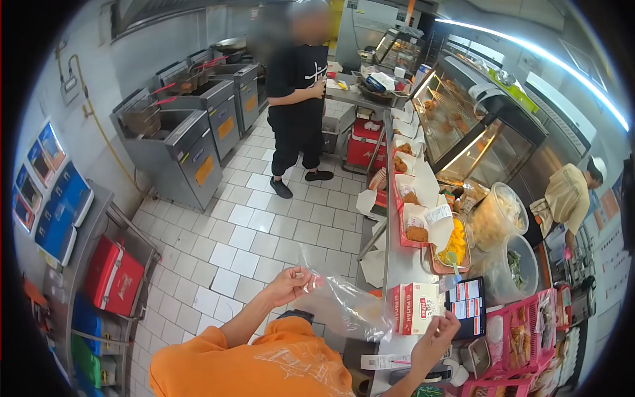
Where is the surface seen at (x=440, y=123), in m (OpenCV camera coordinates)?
(0.787, -0.554, 1.154)

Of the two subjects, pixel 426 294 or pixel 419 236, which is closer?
pixel 426 294

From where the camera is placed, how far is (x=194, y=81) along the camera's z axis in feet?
4.452

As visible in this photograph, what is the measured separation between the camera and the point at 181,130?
997mm

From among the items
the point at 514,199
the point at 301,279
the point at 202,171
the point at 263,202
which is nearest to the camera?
the point at 301,279

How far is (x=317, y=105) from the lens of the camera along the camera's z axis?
1.245 m

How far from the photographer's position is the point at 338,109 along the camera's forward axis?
118.12 inches

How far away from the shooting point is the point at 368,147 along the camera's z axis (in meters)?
1.817

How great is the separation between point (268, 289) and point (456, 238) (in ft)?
2.664

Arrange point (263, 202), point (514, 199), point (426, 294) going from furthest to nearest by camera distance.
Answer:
point (263, 202) > point (514, 199) > point (426, 294)

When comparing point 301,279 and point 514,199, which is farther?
point 514,199

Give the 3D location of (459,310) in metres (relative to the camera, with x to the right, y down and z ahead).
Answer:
(0.530, 0.419, 0.598)

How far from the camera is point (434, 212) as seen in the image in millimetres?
723

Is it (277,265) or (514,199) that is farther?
(277,265)

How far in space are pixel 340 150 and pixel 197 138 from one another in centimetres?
138.7

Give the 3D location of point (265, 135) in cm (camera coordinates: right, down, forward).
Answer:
(-75.6, -87.2, 239.7)

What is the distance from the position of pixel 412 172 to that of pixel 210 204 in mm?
1694

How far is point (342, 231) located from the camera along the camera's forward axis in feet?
5.768

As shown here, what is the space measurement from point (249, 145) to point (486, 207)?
2358 millimetres

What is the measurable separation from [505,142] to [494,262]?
59.5 centimetres

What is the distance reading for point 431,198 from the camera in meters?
0.794

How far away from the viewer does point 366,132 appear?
5.800 ft

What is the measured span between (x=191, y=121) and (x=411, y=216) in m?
1.426
